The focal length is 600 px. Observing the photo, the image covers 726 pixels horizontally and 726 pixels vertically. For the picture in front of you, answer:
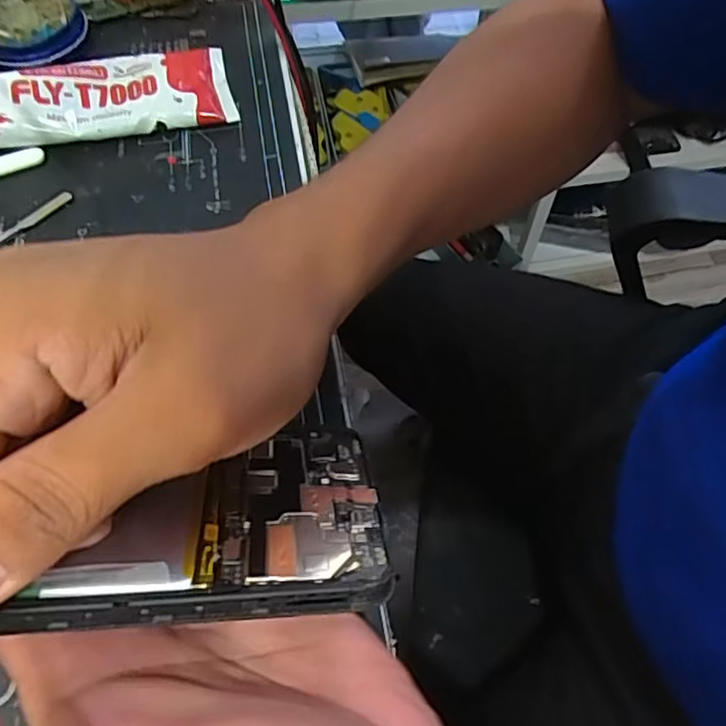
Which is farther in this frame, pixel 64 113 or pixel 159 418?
pixel 64 113

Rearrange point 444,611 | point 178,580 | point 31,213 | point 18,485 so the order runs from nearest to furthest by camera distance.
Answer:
point 18,485 < point 178,580 < point 31,213 < point 444,611

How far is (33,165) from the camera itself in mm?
332

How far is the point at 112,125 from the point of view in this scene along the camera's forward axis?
0.330 m

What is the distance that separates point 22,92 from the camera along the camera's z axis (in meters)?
0.318

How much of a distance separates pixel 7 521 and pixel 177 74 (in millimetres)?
301

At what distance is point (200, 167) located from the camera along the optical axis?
33.4 cm

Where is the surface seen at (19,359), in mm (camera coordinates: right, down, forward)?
(-73, -1, 133)

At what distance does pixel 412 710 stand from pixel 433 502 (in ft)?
1.315

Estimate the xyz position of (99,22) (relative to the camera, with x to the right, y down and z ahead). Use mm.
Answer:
(-173, -224, 385)

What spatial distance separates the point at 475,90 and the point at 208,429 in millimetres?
191

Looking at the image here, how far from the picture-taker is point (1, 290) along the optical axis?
0.134 meters

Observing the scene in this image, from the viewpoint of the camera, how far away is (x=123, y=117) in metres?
0.331

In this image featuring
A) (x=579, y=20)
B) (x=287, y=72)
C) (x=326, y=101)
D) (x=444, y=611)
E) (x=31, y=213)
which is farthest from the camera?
(x=326, y=101)

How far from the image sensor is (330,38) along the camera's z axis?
1040mm

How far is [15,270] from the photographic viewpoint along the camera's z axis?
138 millimetres

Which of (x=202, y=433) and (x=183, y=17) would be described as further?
(x=183, y=17)

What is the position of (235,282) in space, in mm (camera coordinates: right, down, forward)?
(-33, -22, 157)

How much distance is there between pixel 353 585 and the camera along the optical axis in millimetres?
162

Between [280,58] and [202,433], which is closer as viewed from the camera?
[202,433]

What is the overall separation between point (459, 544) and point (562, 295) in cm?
25.0

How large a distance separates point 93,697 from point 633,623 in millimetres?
348

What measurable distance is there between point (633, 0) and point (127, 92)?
0.895ft
